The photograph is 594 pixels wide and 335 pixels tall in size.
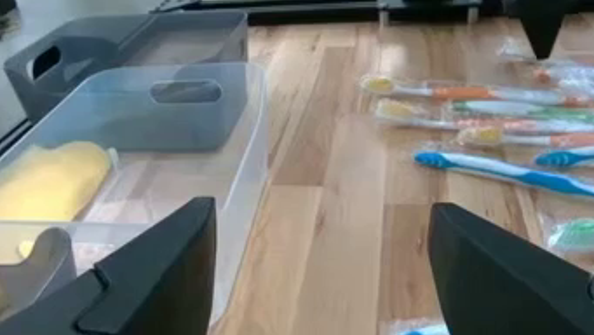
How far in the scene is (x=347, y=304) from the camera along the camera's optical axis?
0.31 m

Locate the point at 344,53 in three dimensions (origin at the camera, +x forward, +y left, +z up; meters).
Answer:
(0.639, -0.053, 0.130)

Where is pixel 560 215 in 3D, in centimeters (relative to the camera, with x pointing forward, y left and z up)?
(35.8, -16.3, -2.9)

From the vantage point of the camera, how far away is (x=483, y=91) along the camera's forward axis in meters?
0.52

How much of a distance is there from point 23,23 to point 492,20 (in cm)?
365.0

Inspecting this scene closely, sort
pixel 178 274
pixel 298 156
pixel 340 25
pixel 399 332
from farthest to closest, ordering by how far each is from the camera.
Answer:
1. pixel 340 25
2. pixel 298 156
3. pixel 399 332
4. pixel 178 274

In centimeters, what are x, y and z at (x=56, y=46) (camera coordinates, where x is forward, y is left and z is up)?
(55.1, 24.1, 12.2)

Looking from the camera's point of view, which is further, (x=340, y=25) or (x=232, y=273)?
(x=340, y=25)

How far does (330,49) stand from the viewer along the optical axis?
65.5cm

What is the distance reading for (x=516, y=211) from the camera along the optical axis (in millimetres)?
367

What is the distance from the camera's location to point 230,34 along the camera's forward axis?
55.0 cm

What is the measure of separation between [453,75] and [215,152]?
0.25 metres

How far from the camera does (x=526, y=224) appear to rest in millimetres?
356

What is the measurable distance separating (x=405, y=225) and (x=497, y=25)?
400 mm

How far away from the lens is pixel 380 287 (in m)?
0.32

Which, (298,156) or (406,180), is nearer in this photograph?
(406,180)

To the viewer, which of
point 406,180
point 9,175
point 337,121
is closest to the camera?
point 9,175

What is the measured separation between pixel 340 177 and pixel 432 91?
0.16m

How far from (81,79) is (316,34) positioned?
302 mm

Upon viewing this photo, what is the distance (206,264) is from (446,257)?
4.1 centimetres

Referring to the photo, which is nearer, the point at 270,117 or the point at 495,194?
the point at 495,194

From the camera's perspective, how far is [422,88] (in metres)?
0.54

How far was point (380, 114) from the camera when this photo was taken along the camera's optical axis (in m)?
0.50
